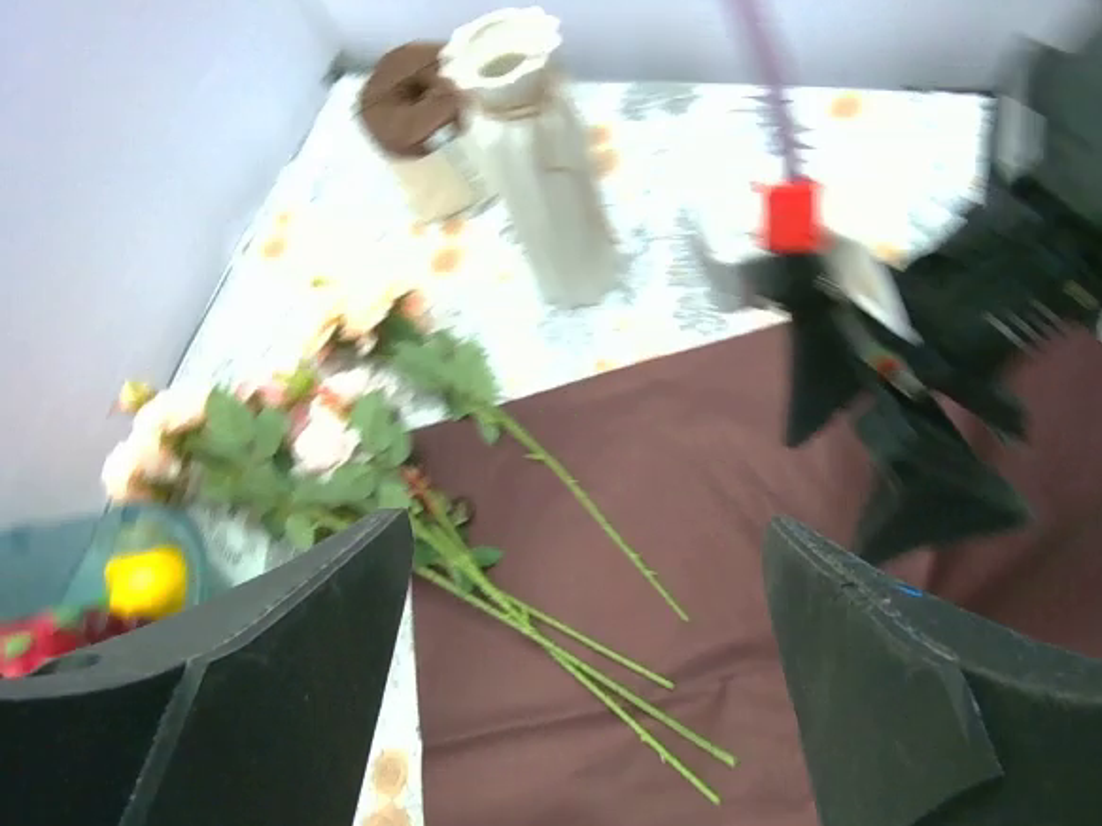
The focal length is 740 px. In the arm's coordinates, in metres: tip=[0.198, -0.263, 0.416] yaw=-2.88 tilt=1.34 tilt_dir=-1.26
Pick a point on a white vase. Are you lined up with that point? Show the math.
White vase: pixel (526, 138)
Spot straight below the gripper: (695, 722)
Error right in the picture ~ -0.083 m
Error up in the picture ~ 0.346 m
Picture right, in the arm's axes = (cos(yaw), sin(yaw)) = (cos(-2.88), sin(-2.88)) = (-0.966, -0.259)
Picture up, in the arm's axes = (-sin(yaw), cos(yaw)) = (0.259, -0.966)
Move = error right * picture right + error up * picture up = -0.083 * (-0.966, -0.259) + 0.346 * (0.259, -0.966) = (0.170, -0.313) m
Target = tip + move = (0.198, -0.263) + (0.170, -0.313) = (0.368, -0.576) m
Distance to move = sqrt(0.170**2 + (-0.313)**2) = 0.356 m
Lined up (within 0.02 m)? 0.356 >= 0.02, so no
